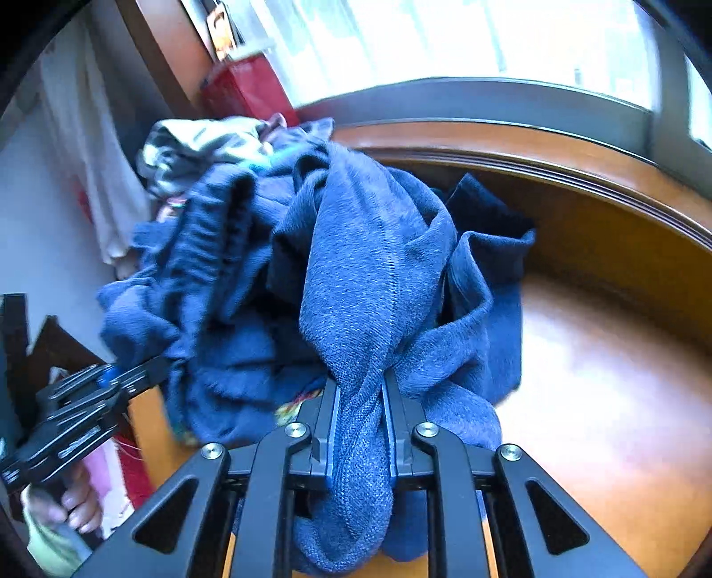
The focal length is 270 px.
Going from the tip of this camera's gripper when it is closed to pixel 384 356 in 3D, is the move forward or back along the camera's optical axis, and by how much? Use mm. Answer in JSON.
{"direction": "back", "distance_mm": 33}

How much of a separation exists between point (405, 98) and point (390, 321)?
0.316 metres

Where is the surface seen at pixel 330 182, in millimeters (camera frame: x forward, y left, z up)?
(116, 12, 54)

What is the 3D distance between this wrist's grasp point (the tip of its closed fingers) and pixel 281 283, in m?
0.061

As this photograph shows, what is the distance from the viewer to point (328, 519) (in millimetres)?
68

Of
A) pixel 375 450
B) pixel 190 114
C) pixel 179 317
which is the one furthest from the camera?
pixel 190 114

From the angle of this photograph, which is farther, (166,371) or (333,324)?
(166,371)

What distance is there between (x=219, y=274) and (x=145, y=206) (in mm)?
602

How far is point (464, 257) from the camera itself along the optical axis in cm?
12.0

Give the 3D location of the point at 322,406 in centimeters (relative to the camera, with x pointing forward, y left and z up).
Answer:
(8.5, 1.1, -3.4)

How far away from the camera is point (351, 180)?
11.8cm

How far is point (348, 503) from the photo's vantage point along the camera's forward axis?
68 millimetres

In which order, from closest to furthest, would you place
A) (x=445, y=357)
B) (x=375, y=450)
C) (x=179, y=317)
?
(x=375, y=450), (x=445, y=357), (x=179, y=317)

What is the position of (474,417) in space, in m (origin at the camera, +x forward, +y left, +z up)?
(0.104, -0.051, -0.050)

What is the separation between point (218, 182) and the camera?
0.128 meters

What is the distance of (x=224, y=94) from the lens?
0.335 meters

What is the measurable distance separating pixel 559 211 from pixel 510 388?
0.136 meters

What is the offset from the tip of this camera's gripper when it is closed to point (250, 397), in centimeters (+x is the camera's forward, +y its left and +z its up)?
(2.9, 6.9, -2.5)

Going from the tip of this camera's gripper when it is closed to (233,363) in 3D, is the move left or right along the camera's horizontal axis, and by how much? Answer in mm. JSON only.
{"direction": "left", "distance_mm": 80}

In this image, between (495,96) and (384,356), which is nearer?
(384,356)

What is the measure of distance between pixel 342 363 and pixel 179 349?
0.393 feet

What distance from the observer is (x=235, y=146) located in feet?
0.839

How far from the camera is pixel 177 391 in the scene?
14.9 cm

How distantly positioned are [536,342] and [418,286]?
127mm

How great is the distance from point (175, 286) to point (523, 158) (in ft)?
0.817

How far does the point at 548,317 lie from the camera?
0.172m

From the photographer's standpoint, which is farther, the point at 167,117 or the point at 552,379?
the point at 167,117
